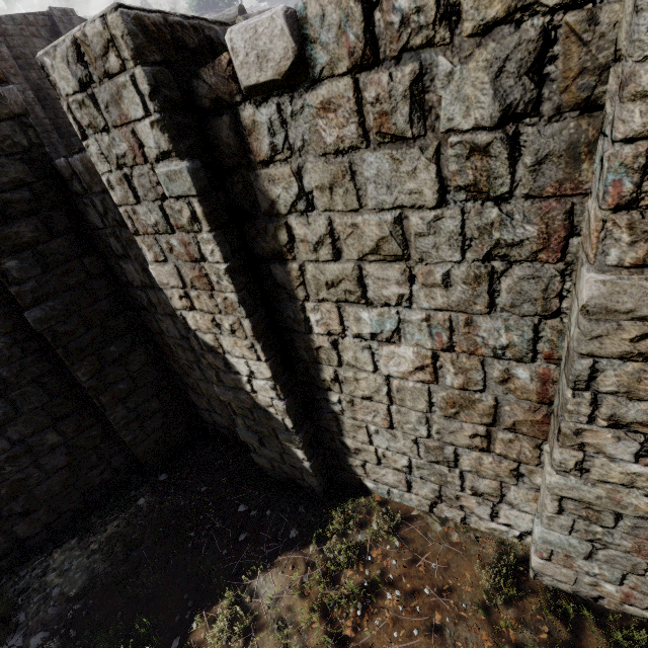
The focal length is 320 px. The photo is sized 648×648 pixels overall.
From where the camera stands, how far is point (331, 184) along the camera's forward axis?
2.77 m

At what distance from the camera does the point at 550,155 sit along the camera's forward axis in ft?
6.66

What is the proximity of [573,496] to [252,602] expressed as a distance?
4246 millimetres

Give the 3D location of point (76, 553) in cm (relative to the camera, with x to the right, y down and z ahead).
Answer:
(-423, 392, 554)

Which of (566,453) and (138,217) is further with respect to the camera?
(138,217)

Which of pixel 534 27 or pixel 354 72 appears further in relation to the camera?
pixel 354 72

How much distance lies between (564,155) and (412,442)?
11.3ft

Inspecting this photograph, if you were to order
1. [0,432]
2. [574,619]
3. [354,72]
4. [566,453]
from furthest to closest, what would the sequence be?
1. [0,432]
2. [574,619]
3. [566,453]
4. [354,72]

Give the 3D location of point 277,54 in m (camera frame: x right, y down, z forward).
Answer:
(-0.33, -1.94, 2.33)

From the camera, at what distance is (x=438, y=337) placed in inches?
124

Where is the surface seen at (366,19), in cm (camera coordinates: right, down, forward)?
(27, -193, 206)

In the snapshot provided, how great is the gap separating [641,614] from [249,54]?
660 centimetres

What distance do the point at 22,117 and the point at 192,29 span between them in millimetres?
3051

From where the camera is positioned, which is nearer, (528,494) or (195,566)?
(528,494)

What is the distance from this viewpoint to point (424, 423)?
3924 mm

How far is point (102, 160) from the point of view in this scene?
3.28m

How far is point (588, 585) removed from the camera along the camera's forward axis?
3631 mm

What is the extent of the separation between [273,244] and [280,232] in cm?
18

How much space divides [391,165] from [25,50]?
26500mm

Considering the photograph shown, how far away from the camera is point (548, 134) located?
198cm

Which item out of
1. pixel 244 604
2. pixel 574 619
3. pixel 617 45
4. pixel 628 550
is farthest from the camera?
pixel 244 604

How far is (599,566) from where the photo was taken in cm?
337

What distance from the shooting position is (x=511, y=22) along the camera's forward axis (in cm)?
179
